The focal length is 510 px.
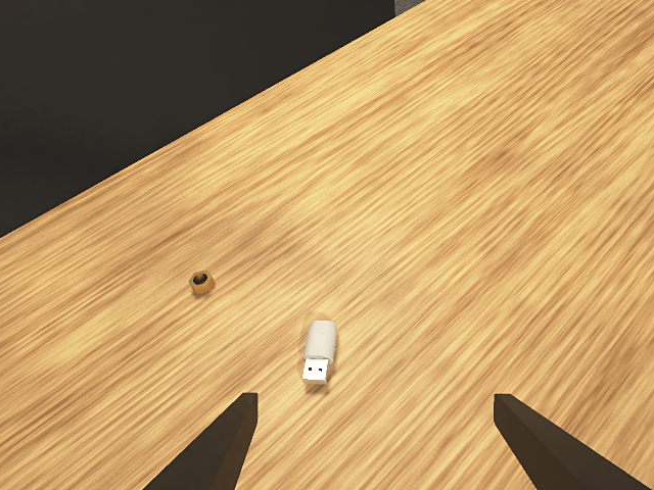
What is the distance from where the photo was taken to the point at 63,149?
72.6 centimetres

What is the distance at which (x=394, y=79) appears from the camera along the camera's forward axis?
45.4 centimetres

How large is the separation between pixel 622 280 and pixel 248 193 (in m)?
0.247

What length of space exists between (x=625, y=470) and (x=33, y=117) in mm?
744

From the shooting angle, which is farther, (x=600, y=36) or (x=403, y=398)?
(x=600, y=36)

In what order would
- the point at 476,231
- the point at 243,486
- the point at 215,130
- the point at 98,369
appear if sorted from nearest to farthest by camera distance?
the point at 243,486 < the point at 98,369 < the point at 476,231 < the point at 215,130

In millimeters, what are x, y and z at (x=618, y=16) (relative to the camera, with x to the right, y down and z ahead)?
(278, -218, 476)

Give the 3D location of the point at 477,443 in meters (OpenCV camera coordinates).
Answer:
(0.068, 0.089, 0.226)

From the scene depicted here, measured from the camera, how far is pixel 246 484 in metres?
0.229

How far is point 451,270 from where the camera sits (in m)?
0.296

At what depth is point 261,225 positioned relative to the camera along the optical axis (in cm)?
34.6

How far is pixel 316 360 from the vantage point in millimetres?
259

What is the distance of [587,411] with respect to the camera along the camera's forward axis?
228 mm

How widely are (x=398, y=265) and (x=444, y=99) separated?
18.6 cm

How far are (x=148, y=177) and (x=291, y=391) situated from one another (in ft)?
0.755

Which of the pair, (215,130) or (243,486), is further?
(215,130)

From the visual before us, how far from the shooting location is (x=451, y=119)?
0.399m
